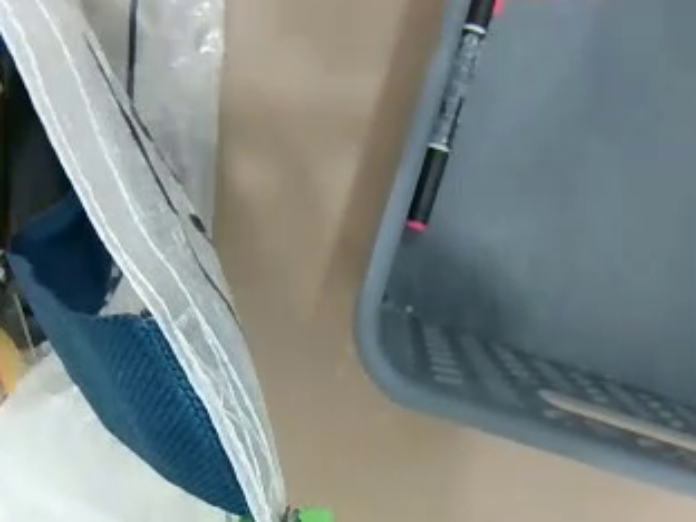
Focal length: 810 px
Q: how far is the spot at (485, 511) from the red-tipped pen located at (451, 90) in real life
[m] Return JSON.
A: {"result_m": 0.185}
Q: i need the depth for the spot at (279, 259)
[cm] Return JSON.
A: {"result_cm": 34.1}
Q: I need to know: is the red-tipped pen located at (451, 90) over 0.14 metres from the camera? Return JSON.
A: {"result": true}
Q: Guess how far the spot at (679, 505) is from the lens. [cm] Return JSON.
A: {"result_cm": 35.0}
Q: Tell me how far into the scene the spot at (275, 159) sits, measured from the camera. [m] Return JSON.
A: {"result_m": 0.339}
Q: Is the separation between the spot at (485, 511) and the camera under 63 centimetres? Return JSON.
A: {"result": true}
